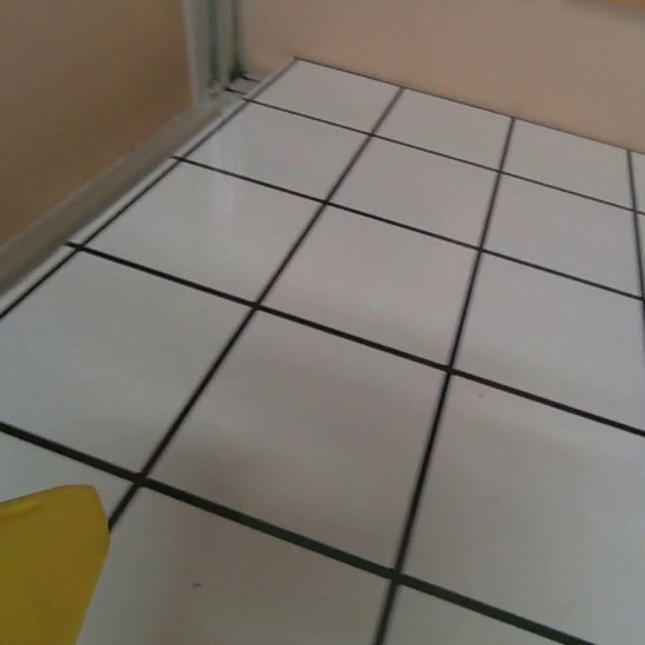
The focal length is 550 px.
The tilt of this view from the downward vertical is 43°.
